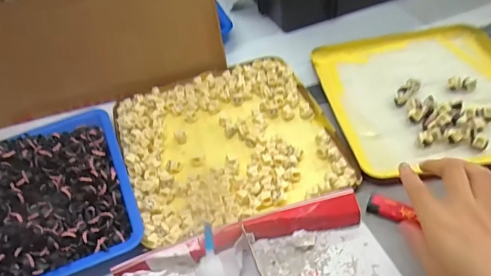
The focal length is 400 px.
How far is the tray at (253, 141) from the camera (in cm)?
47.8
